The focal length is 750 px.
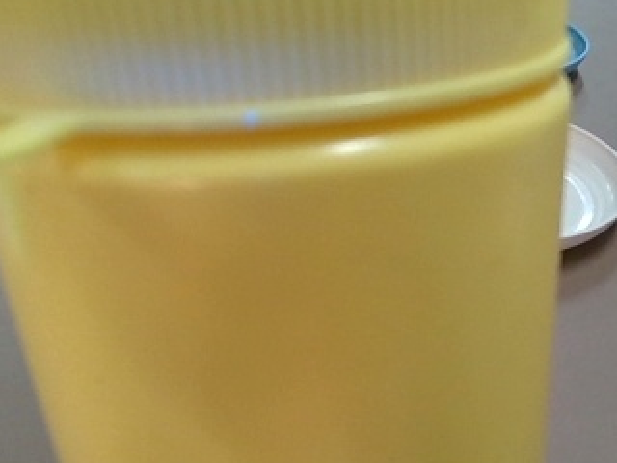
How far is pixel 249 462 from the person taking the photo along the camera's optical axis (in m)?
0.063

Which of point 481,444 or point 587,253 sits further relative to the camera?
point 587,253

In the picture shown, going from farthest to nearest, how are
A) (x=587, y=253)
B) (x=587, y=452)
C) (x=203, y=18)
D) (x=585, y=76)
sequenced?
1. (x=585, y=76)
2. (x=587, y=253)
3. (x=587, y=452)
4. (x=203, y=18)

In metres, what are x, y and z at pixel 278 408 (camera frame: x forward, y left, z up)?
(0.061, 0.002, -0.014)

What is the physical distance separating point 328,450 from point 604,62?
0.782 metres

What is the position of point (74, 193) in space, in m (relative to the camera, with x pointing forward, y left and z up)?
(0.059, 0.017, 0.003)

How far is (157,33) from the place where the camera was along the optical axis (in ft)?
0.181

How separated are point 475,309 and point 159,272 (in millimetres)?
26

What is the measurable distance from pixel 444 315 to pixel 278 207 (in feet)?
0.055

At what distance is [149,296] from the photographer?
60 mm

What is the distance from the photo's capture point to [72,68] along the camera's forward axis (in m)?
0.058

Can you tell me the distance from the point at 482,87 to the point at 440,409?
0.091 ft

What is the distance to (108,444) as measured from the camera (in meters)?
0.068

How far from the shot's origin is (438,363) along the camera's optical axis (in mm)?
62

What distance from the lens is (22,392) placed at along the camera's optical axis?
14.92 inches

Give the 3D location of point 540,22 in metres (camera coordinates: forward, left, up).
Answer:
(0.061, -0.019, 0.017)

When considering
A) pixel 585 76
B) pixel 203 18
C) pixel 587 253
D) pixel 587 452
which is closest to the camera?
pixel 203 18

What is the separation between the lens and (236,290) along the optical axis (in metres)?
0.058

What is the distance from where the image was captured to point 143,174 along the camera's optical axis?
0.056 m

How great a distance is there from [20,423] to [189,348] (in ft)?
1.101

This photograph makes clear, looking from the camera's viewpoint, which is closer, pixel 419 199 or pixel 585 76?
pixel 419 199
